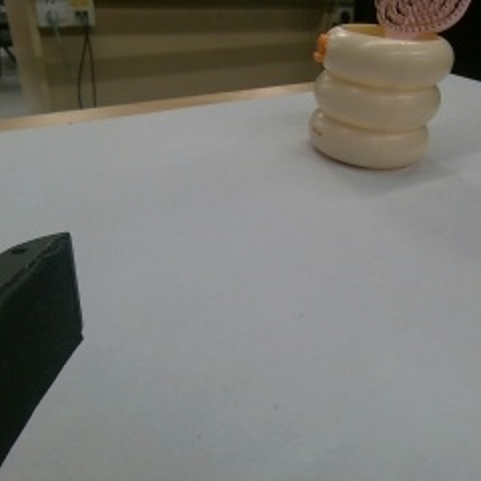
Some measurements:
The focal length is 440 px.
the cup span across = 96 millimeters
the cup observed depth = 328 millimeters
